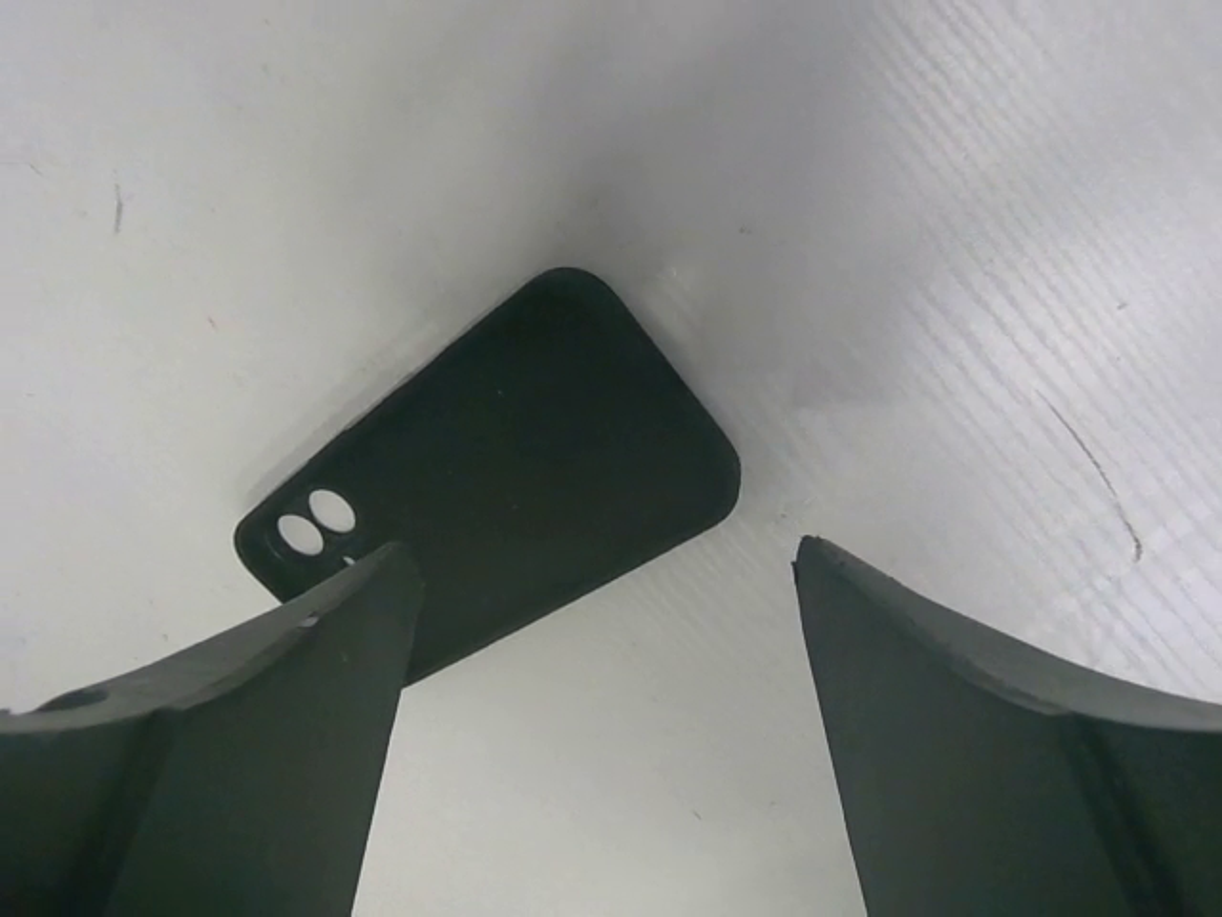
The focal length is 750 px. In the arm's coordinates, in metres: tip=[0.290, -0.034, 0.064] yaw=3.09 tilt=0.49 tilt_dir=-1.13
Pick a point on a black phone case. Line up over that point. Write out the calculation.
Black phone case: pixel (545, 459)
Going straight down, the gripper lands at: (652, 462)
Offset right in the image ≈ -0.028 m
Offset up in the image ≈ -0.002 m
Image right, in the arm's axes = (cos(yaw), sin(yaw)) = (cos(3.09), sin(3.09)) = (-0.999, 0.052)
Image up, in the arm's axes = (-sin(yaw), cos(yaw)) = (-0.052, -0.999)
Move = offset right × image right + offset up × image up = -0.028 × (-0.999, 0.052) + (-0.002) × (-0.052, -0.999) = (0.028, 0.001) m
New position = tip + move = (0.290, -0.034) + (0.028, 0.001) = (0.318, -0.033) m
Length of the move = √(0.028² + 0.001²) = 0.028 m
Lined up already (within 0.02 m)? 0.028 ≥ 0.02, so no
